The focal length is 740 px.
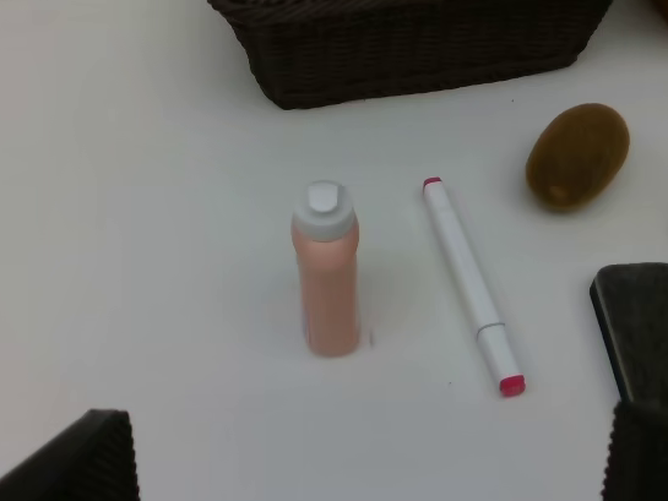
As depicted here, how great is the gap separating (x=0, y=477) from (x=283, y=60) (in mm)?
304

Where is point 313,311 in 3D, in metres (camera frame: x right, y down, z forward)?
(-0.011, 0.033, 0.399)

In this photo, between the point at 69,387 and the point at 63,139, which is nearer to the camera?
the point at 69,387

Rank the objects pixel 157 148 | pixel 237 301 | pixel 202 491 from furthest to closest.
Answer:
pixel 157 148 > pixel 237 301 > pixel 202 491

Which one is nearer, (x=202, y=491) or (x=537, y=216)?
(x=202, y=491)

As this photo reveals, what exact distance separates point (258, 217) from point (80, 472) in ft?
1.306

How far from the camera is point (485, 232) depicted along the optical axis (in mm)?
485

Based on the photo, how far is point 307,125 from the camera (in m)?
0.546

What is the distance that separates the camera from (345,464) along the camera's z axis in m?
0.395

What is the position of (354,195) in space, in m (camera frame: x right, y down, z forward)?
(0.014, -0.038, 0.506)

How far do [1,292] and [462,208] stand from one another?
29.7cm

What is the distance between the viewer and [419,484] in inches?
15.29

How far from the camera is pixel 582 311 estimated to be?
44.8cm

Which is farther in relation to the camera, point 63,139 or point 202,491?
point 63,139

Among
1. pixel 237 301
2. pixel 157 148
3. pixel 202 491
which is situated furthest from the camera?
pixel 157 148

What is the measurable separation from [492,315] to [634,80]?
0.259m

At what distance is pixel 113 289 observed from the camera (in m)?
0.464

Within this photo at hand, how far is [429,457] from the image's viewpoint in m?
0.397

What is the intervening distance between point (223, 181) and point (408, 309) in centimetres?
16.1

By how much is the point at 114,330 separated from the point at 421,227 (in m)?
0.202

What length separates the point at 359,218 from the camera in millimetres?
494

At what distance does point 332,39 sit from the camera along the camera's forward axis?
0.497 m

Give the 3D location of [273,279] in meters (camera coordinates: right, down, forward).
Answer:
(-0.038, 0.018, 0.466)
